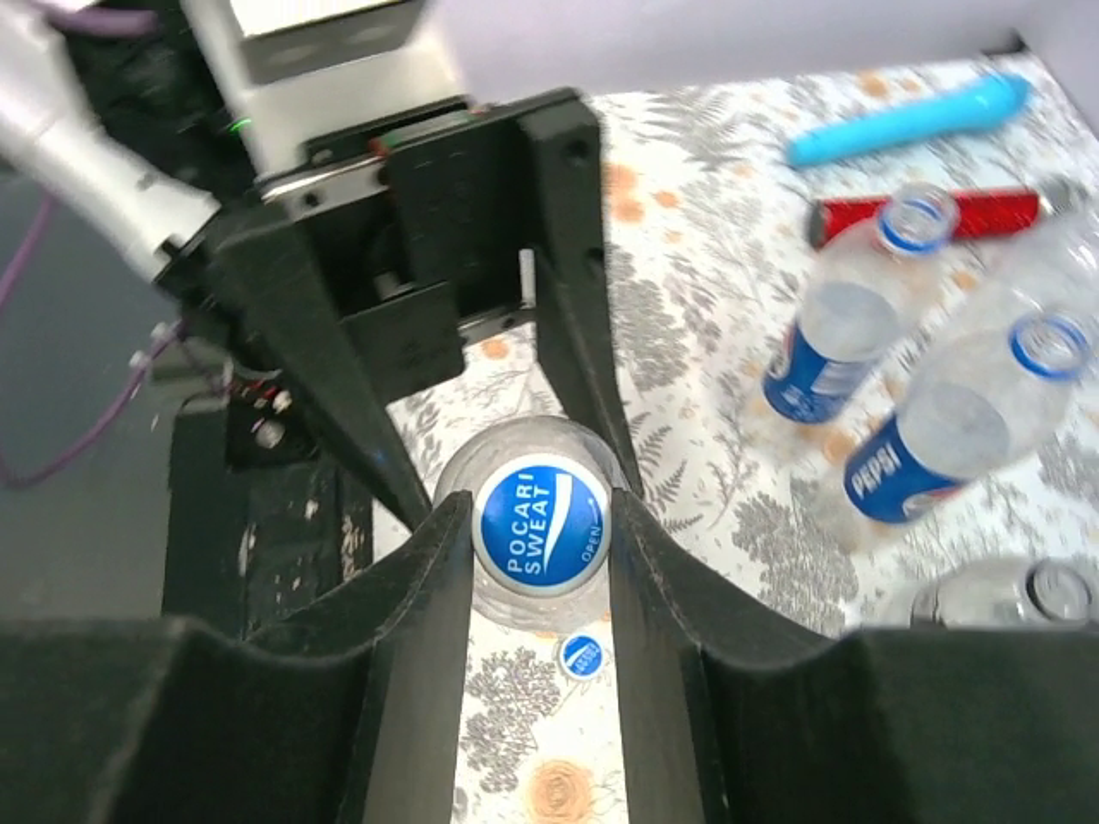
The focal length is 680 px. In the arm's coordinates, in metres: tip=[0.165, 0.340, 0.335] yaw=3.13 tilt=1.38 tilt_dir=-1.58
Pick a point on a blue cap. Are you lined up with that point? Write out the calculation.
Blue cap: pixel (540, 507)
Where the gripper would land if it went straight down: (543, 506)
Gap right in the image ≈ 0.000 m
Gap up in the image ≈ -0.005 m
Image right, in the arm's axes = (cos(yaw), sin(yaw)) = (cos(3.13), sin(3.13)) = (-1.000, 0.012)
Image up, in the arm's axes = (-sin(yaw), cos(yaw)) = (-0.012, -1.000)
Move = gap right × image right + gap up × image up = 0.000 × (-1.000, 0.012) + (-0.005) × (-0.012, -1.000) = (0.000, 0.005) m
Goal = tip + move = (0.165, 0.340) + (0.000, 0.005) = (0.165, 0.345) m
Distance to move = √(0.000² + 0.005²) = 0.005 m
Lined up (within 0.02 m)? 0.005 < 0.02, so yes
